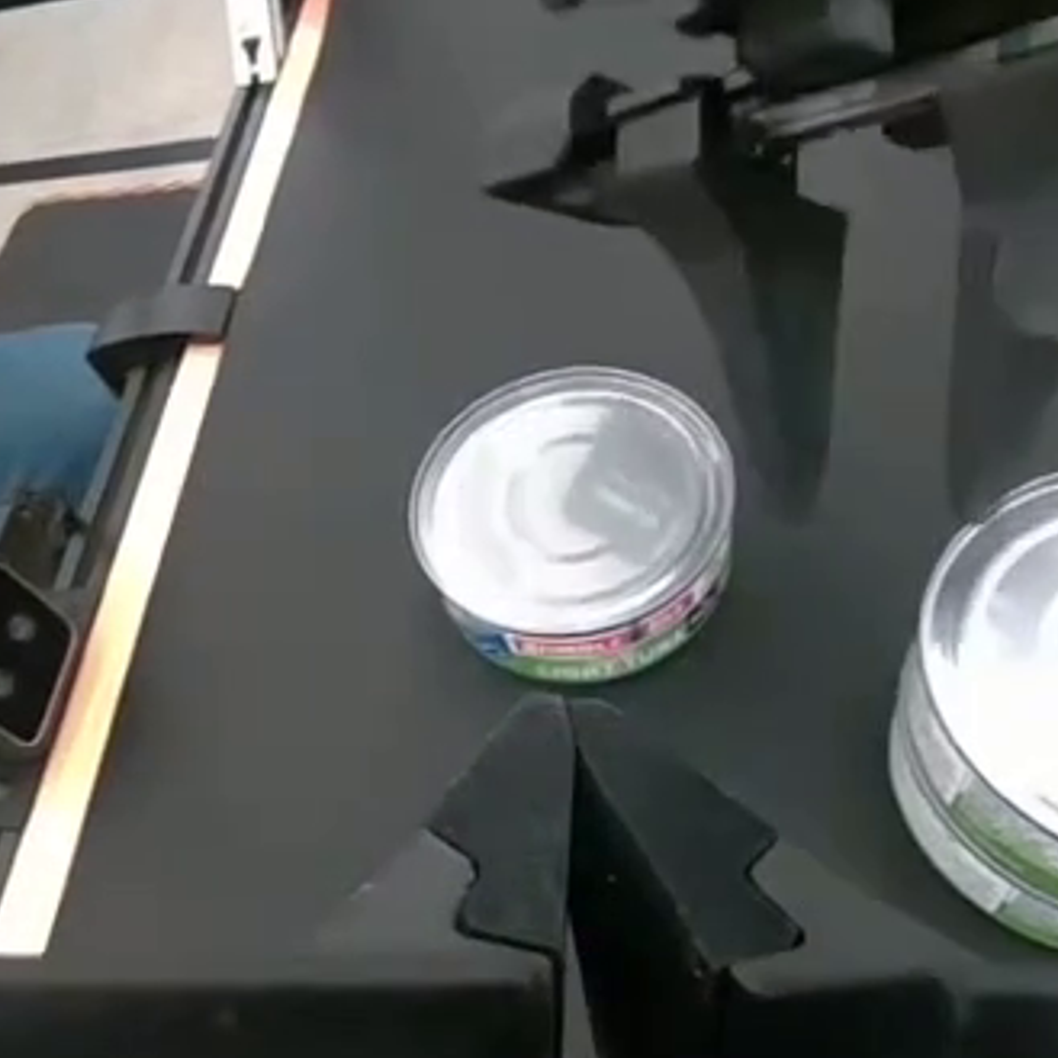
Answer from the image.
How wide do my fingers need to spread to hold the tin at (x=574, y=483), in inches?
3.3 inches, roughly.

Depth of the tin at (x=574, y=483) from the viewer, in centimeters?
27.9 centimeters or so.

